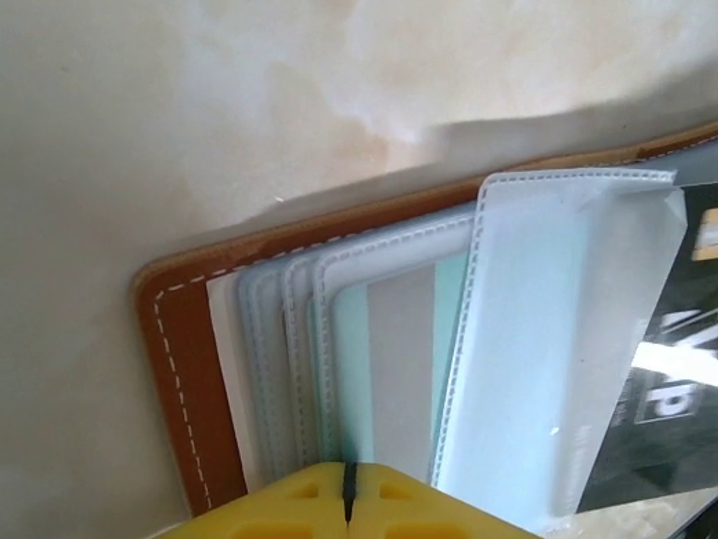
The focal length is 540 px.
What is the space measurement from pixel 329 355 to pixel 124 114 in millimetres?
44

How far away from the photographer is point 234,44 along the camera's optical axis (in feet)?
0.213

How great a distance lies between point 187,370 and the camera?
0.074 m

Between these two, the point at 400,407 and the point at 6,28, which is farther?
the point at 400,407

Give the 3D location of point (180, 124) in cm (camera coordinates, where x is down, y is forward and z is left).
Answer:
(-1.7, 6.5, 2.1)

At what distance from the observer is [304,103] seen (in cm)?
7.3

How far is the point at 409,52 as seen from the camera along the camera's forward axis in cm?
8.0

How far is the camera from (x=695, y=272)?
11.0 centimetres

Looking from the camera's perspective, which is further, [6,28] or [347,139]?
[347,139]

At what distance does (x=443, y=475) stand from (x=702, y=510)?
302mm

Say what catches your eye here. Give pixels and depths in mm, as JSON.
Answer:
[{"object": "pocket", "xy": [546, 344], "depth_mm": 109}, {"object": "stacked pockets", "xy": [299, 359], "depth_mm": 81}, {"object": "grey card", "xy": [398, 359], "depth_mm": 91}, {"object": "teal card", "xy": [351, 373], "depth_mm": 87}]

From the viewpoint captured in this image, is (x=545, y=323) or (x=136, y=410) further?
(x=545, y=323)

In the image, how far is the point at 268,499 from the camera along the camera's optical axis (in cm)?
7.5

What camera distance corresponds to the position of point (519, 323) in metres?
0.102

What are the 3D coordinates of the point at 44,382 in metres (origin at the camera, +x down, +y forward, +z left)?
(0.014, 0.067, 0.040)

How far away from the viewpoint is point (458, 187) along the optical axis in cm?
9.2

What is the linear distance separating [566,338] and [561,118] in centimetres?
4.3

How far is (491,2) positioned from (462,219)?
33 mm
